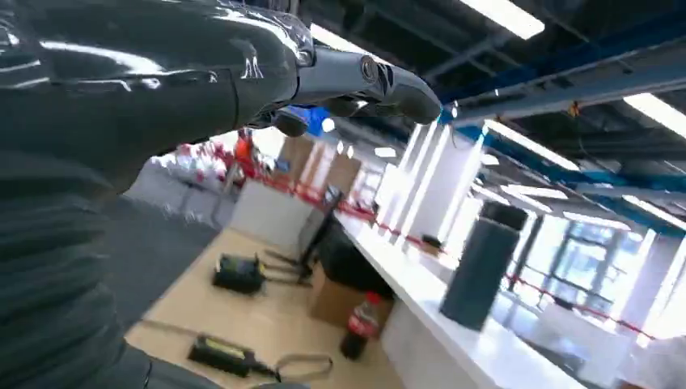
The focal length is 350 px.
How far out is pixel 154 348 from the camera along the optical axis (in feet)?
1.918
